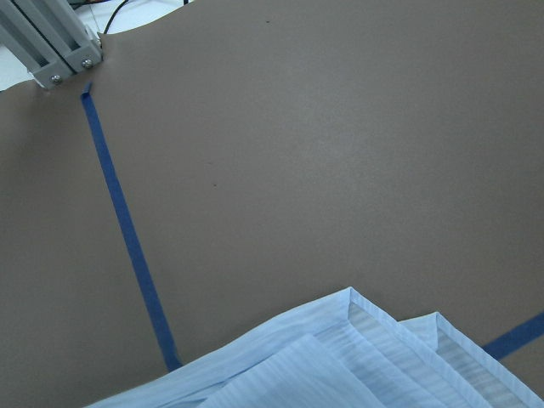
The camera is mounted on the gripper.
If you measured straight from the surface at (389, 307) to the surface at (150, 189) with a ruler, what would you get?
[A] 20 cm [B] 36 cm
A
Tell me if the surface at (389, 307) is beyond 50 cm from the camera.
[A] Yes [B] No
B
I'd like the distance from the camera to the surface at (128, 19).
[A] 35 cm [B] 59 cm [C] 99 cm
B
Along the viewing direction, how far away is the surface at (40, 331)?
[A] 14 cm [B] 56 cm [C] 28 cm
C
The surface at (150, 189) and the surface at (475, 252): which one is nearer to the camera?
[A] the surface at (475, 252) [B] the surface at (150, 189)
A
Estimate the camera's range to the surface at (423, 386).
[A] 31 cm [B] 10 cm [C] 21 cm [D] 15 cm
C
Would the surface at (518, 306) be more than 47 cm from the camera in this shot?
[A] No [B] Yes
A
